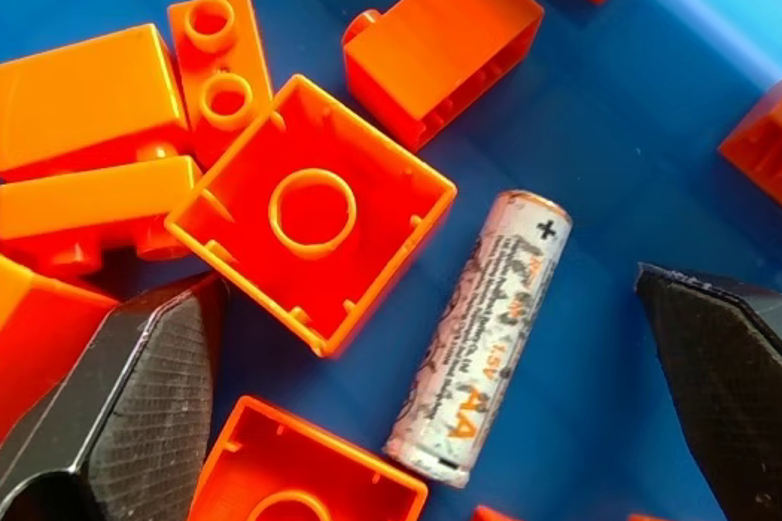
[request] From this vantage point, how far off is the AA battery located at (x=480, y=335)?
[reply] 3.8 in
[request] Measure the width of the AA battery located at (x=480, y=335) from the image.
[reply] 0.5 in
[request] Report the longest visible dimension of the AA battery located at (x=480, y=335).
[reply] 2.0 in
